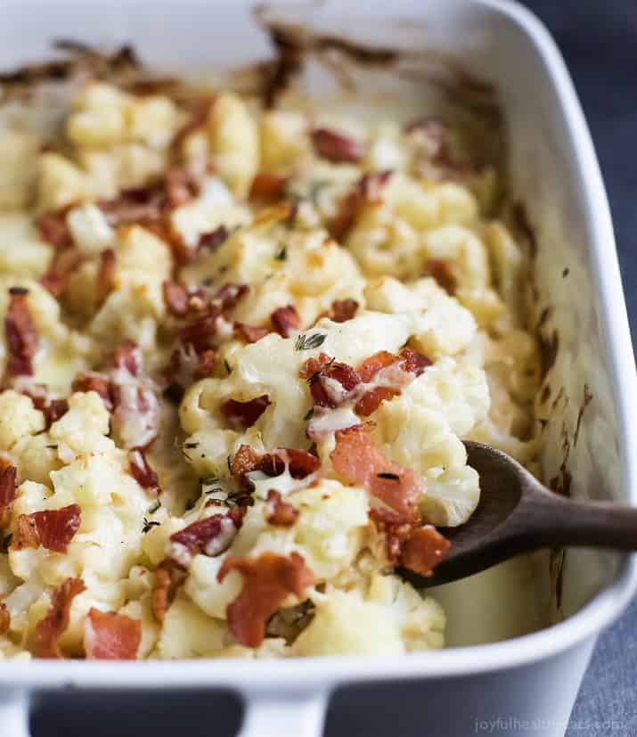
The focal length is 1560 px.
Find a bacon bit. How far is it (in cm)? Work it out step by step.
Location: (262, 591)
Opposite edges: (232, 632), (292, 552)
Size in pixels = sqrt((292 - 232)**2 + (632 - 552)**2) = 100 px
Real size ~ 2.5 cm
Distance = focal length * real size / size in pixels = 1560 * 2.5 / 100 = 39.0 cm
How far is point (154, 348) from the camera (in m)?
0.495
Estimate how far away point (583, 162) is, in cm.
48.4
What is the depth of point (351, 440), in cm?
41.5
